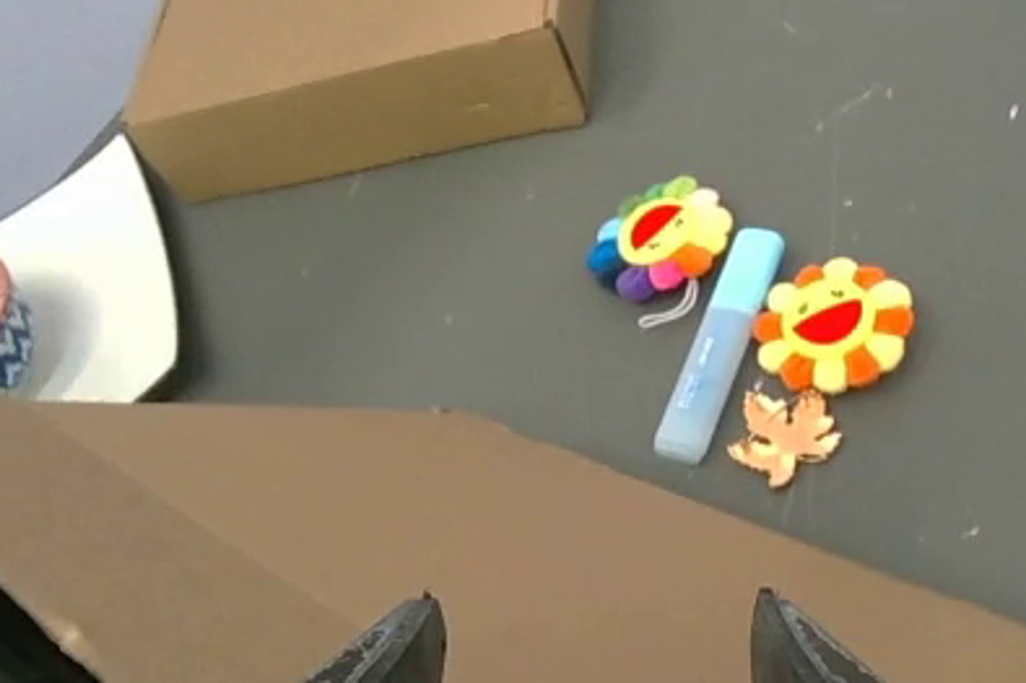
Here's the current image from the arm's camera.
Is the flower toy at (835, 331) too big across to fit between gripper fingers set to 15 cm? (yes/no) No
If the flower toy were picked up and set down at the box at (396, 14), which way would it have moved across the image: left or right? Left
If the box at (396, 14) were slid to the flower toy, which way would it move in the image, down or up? Down
